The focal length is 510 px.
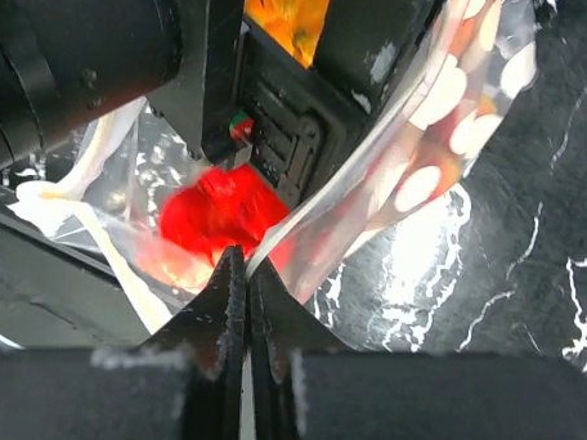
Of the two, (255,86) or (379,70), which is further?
(255,86)

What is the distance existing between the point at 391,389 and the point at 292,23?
7.29 inches

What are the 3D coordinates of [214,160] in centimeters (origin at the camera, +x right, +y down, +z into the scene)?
(-2.4, -1.8, 14.8)

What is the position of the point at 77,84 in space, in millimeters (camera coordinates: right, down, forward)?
(-47, -30, 105)

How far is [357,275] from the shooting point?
367 millimetres

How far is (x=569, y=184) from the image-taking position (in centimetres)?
30.8

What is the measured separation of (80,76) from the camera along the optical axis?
105mm

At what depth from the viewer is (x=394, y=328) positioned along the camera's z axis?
14.57 inches

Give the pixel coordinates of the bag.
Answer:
(442,100)

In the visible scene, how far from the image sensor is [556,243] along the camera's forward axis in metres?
0.320

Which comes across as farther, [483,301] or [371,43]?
[483,301]

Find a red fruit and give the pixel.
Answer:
(220, 210)

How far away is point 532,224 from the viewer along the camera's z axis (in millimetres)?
321

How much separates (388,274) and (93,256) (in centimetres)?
26.2

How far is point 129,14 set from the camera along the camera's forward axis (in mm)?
105

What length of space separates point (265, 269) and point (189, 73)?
53 millimetres

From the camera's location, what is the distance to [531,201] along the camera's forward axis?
0.317 meters

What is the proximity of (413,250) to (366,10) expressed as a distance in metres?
0.260

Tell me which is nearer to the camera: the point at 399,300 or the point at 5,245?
the point at 399,300
